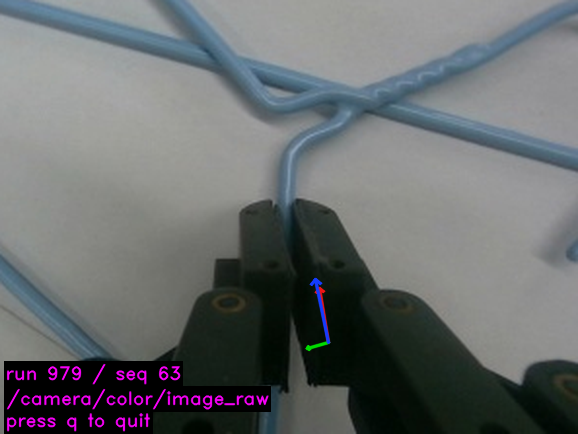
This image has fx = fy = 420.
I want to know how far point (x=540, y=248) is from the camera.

Approx. 11.5 cm.

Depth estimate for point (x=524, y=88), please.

Approx. 11.6 cm.

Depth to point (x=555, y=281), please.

Approx. 11.5 cm.

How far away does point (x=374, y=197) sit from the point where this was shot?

Approx. 11.3 cm.

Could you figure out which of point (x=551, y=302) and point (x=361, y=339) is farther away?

Point (x=551, y=302).

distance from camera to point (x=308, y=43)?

Approx. 11.4 cm.

